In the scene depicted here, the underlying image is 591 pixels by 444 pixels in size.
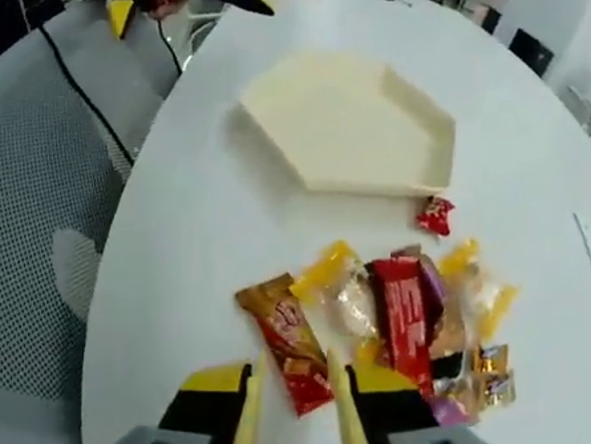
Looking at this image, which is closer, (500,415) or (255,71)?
(500,415)

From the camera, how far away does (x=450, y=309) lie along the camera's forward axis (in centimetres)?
14.9

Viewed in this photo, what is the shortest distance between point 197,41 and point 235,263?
1.40m

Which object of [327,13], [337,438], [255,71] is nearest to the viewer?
[337,438]

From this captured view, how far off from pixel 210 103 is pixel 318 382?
277mm

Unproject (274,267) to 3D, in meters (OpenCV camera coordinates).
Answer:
(-0.014, 0.030, 0.182)

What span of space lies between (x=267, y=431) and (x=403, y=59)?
53.2 centimetres

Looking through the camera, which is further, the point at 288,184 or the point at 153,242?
the point at 288,184

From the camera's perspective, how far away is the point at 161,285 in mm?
168

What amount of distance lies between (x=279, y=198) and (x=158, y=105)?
210mm

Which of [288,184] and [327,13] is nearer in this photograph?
[288,184]

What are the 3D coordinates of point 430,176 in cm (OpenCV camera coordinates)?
(12.1, -4.3, 22.8)

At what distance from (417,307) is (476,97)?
42.8cm

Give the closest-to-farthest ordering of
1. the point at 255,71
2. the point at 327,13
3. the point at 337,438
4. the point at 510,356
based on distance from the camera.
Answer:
the point at 337,438
the point at 510,356
the point at 255,71
the point at 327,13

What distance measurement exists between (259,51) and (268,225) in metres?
0.30

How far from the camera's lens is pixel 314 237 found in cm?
19.8

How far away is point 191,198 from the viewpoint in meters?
0.21

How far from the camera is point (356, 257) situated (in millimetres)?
178

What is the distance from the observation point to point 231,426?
0.204ft

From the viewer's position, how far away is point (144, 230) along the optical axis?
0.19m

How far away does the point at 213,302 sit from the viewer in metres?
0.17

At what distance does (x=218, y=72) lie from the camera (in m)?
0.31

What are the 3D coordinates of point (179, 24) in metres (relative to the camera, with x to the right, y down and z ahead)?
(-0.497, -0.865, 0.910)
